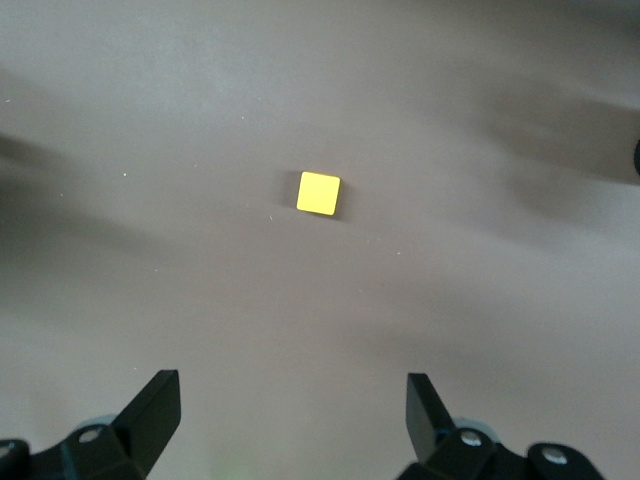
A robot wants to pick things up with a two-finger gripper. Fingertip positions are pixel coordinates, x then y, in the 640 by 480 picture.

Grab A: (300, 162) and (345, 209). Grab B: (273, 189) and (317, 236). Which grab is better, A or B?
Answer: A

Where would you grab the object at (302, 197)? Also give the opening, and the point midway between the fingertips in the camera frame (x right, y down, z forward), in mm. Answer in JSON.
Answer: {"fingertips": [[294, 187], [344, 196]], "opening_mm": 69, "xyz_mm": [-4, -68, 533]}

